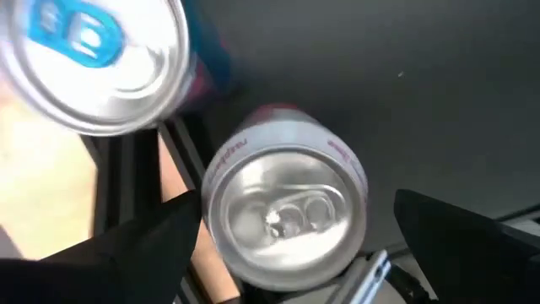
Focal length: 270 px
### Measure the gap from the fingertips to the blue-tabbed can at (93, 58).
3.2 in

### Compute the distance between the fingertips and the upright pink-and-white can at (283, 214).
0.7 in

